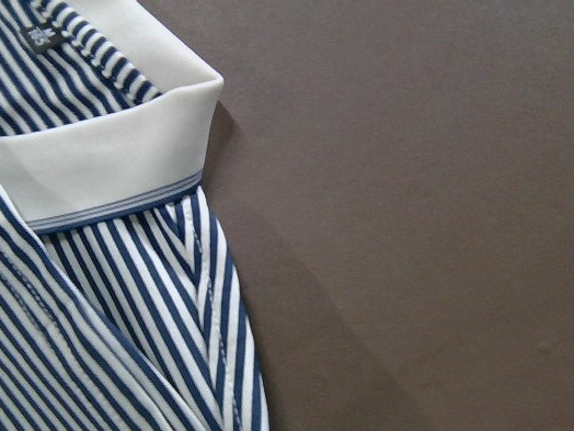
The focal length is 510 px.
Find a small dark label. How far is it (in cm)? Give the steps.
Location: (42, 37)
Edge pixels: (28, 43), (55, 29)
Apparent size = √((55 - 28)² + (43 - 29)²) = 30 px
Physical size ≈ 1.3 cm
Depth = focal length · physical size / apparent size = 510 · 1.3 / 30 = 22.1 cm
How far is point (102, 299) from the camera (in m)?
0.196
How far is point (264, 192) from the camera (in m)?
0.200
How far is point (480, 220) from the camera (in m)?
0.188
